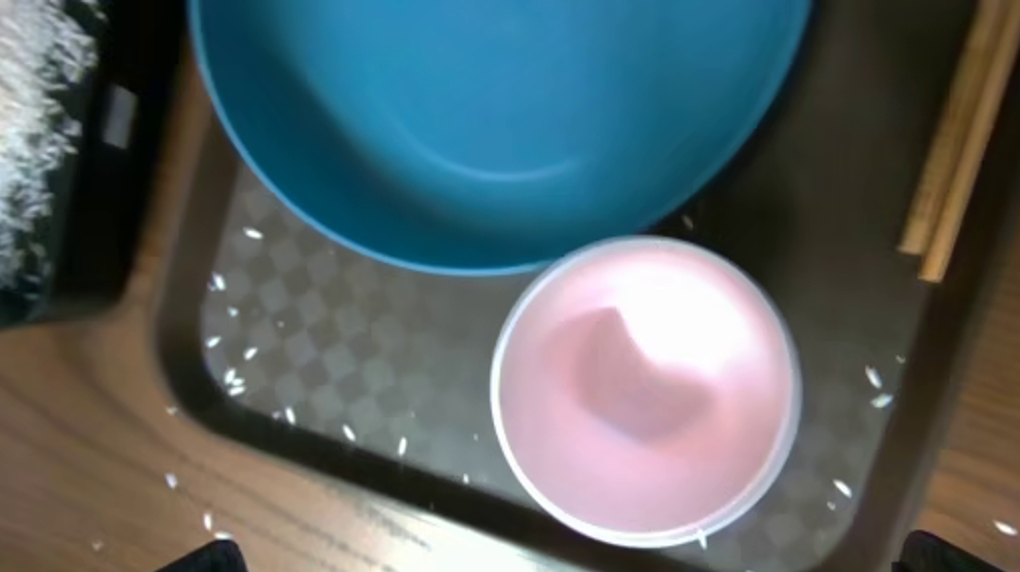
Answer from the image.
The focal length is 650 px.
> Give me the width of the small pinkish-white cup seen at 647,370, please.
Looks like 78 mm.
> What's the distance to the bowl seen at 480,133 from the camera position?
I'd say 254 mm.
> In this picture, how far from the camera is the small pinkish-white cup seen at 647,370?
244 mm, roughly.
